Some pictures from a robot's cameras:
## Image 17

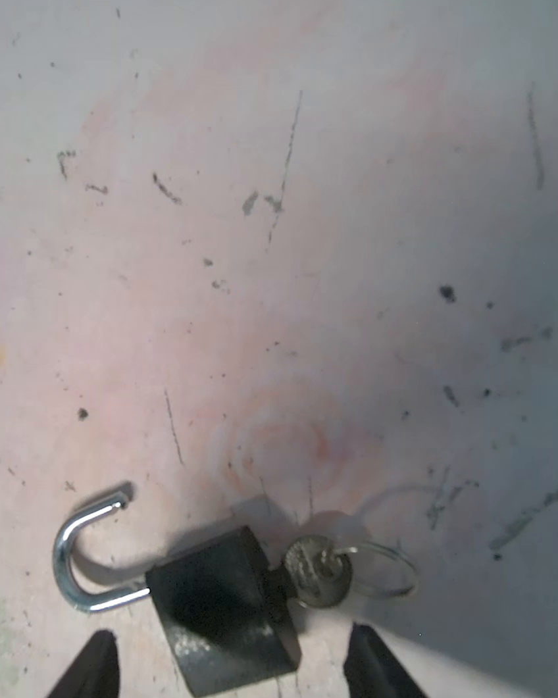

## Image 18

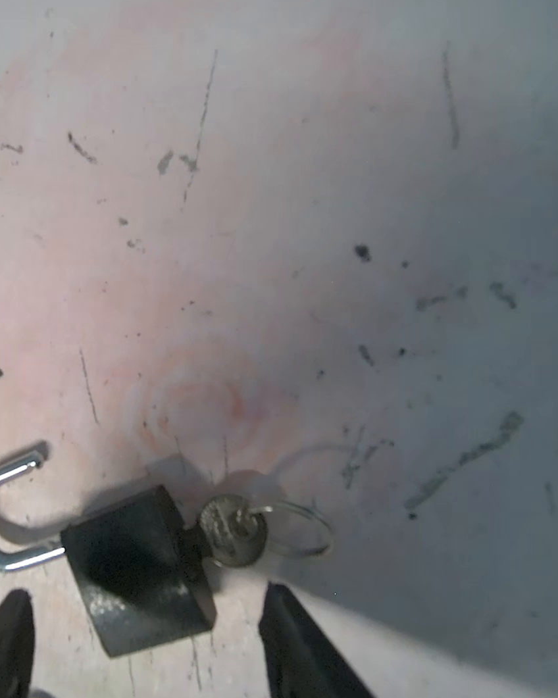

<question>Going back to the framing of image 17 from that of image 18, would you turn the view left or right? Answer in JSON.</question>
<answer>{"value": "left"}</answer>
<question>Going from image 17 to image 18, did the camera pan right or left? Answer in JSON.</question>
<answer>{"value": "right"}</answer>
